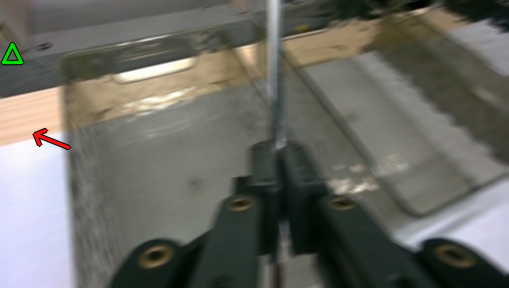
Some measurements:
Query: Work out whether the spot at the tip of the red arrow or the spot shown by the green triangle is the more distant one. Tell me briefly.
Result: The spot shown by the green triangle is more distant.
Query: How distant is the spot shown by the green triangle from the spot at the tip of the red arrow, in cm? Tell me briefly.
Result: Roughly 148.7 cm in a straight line.
